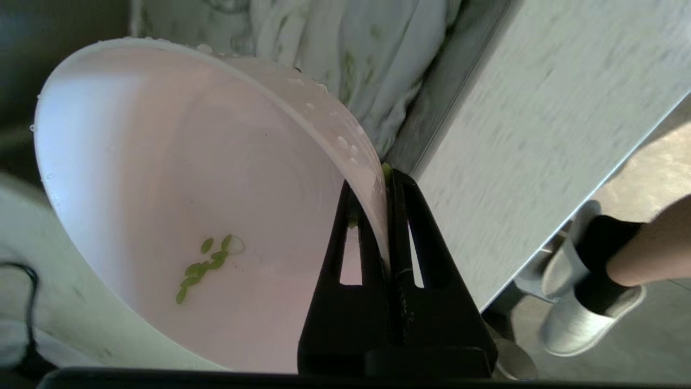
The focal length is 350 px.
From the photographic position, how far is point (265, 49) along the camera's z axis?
0.414 m

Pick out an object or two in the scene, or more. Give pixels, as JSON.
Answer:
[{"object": "pale pink bowl", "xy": [173, 183]}]

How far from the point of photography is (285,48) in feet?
1.341

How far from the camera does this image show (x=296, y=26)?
0.397 meters

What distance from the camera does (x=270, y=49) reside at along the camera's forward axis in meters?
0.414

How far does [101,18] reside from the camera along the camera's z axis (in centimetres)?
41.2
